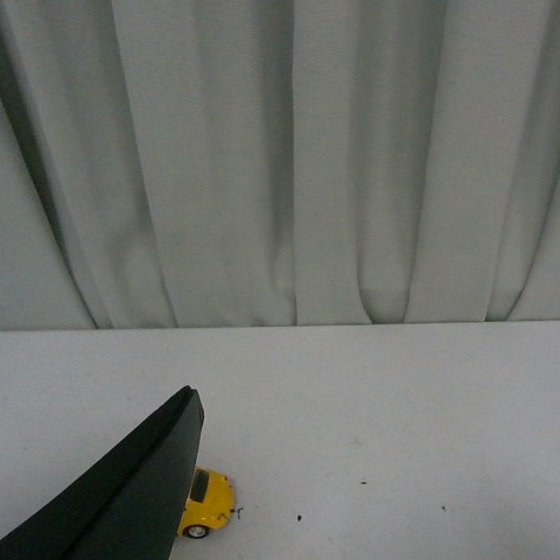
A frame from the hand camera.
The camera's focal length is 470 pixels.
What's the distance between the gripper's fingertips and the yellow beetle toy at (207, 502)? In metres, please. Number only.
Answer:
0.277
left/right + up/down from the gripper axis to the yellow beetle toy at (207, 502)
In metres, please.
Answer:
0.095 to the left, 0.226 down
